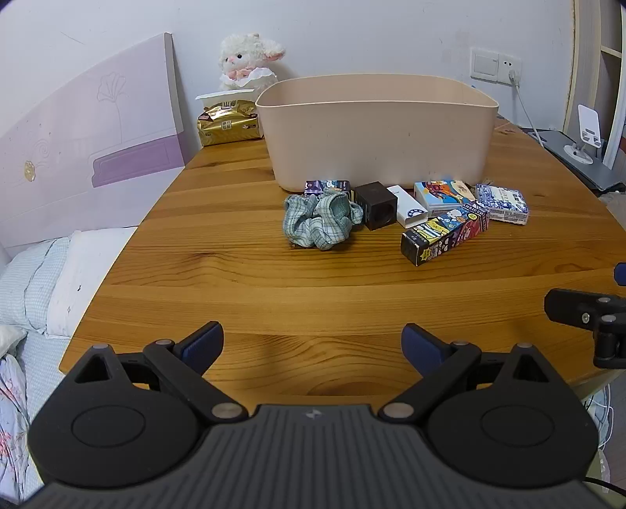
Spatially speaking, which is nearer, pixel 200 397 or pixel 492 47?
pixel 200 397

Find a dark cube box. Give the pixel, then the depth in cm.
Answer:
[376,206], 28.1 cm

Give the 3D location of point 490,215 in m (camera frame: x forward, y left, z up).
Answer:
(0.287, -0.200, 0.048)

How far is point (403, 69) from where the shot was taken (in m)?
0.617

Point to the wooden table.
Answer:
(313, 289)

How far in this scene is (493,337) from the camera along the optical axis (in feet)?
0.629

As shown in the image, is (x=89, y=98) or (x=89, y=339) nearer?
(x=89, y=339)

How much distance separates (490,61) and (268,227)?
0.763m

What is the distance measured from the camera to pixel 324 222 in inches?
10.17

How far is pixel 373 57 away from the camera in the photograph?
1.984 feet

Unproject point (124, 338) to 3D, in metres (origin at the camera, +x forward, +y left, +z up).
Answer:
(0.226, 0.179, -0.076)

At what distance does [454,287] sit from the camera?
0.764 ft

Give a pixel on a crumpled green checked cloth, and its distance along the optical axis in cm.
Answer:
[319,221], 26.5 cm

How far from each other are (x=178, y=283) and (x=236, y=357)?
0.113 m

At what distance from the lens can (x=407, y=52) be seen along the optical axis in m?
0.584

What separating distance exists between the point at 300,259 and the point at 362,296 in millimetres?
74

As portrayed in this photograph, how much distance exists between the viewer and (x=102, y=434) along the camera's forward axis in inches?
1.65

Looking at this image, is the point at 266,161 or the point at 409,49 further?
the point at 409,49

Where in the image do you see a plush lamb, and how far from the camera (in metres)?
(250, 58), 0.537 metres

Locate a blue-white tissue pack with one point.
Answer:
(502, 204)

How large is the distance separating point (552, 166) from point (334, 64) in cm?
56.1

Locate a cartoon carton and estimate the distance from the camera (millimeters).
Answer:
(444, 234), 250 millimeters

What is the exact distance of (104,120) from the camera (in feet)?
2.131
